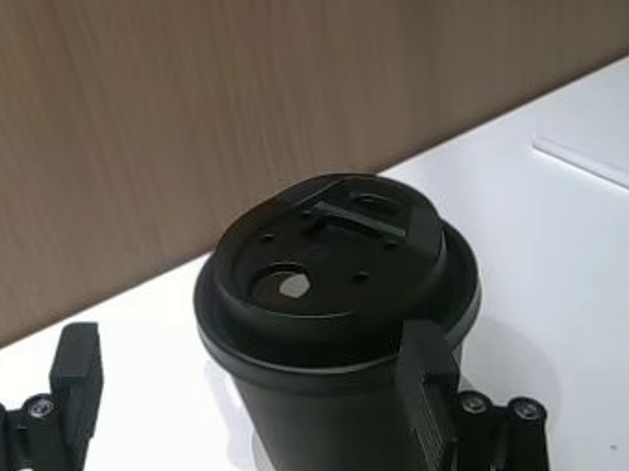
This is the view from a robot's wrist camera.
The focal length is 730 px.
(1) Distance of the lid at (339,276) relative to point (568,237) in inches? No need to be exact. Tell me briefly.
Solution: Approximately 8 inches.
(2) Distance of point (507,193) relative to point (520,423) in inches? No need to be exact. Tell me briefly.
Solution: Approximately 11 inches.
(3) Distance of point (67,211) relative to point (295,265) in inches? No need to be exact. Tell me briefly.
Solution: Approximately 7 inches.
(4) Distance of point (304,320) relative to point (615,41) in inches? No need to be exact. Tell me briefly.
Solution: Approximately 18 inches.
(5) Depth-wise, how much farther is point (568,237) than the lid at (339,276) in inches? No need to be exact. Tell me briefly.
Solution: It's 7 inches farther away.
(6) Tell me if point (520,423) is nearer to the camera than 9 inches. Answer yes or no.
Solution: yes
(7) By what amount is point (507,193) deeper than point (304,320) in inches? No need to be exact. Tell me briefly.
Solution: The gap is 9 inches.
